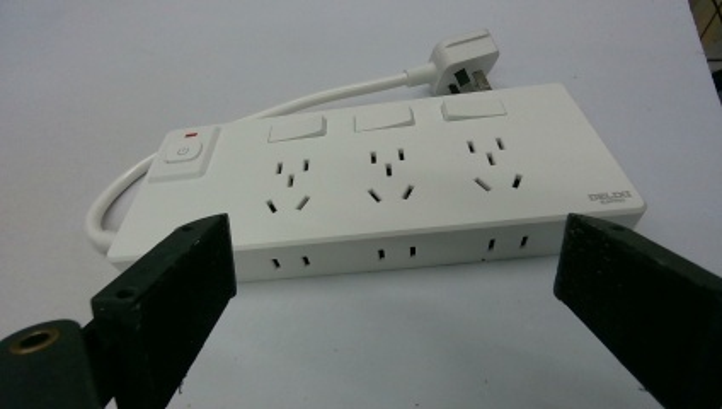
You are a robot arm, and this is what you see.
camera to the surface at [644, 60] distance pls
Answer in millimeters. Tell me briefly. 229 millimeters from the camera.
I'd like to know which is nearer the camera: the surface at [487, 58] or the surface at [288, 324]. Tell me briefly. That's the surface at [288, 324].
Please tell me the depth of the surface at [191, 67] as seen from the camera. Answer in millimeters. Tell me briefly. The camera is 303 millimeters from the surface at [191, 67].
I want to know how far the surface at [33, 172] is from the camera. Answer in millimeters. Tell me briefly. The camera is 237 millimeters from the surface at [33, 172].
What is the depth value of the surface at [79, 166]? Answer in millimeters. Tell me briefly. Close to 235 millimeters.
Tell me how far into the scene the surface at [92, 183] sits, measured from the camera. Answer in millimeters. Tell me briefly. About 222 millimeters.
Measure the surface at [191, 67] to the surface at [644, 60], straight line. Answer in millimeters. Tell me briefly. About 326 millimeters, straight-line.
